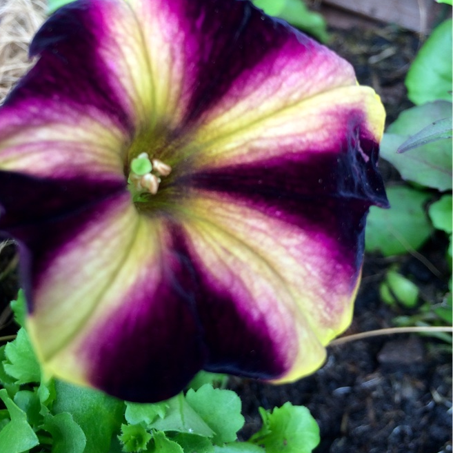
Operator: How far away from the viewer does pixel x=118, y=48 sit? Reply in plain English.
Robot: Seen from the camera, pixel x=118, y=48 lies at a depth of 15.5 cm.
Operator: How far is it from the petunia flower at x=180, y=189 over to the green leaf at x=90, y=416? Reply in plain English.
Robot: As the crow flies, the petunia flower at x=180, y=189 to the green leaf at x=90, y=416 is 5.0 cm.
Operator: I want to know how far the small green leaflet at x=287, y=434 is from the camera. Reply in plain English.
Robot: The small green leaflet at x=287, y=434 lies at roughly 19.2 cm from the camera.
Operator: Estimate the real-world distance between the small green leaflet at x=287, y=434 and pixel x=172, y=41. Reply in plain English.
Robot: Taking depth into account, the small green leaflet at x=287, y=434 and pixel x=172, y=41 are 9.2 cm apart.
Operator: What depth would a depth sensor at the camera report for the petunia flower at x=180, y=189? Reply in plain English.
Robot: The range from the camera to the petunia flower at x=180, y=189 is 16.6 cm.
